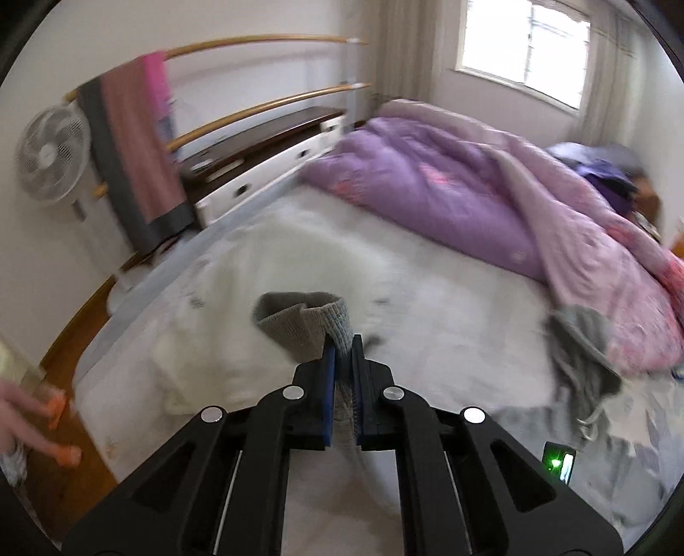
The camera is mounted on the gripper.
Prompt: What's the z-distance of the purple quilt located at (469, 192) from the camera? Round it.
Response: 0.7 metres

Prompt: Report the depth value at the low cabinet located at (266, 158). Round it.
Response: 1.5 metres

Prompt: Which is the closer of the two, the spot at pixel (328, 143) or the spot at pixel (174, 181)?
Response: The spot at pixel (174, 181)

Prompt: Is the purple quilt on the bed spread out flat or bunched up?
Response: The purple quilt is bunched up.

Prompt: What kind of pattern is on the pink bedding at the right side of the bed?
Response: A floral-looking print

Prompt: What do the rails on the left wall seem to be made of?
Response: Wood

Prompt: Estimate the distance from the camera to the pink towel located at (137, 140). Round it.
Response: 0.8 metres

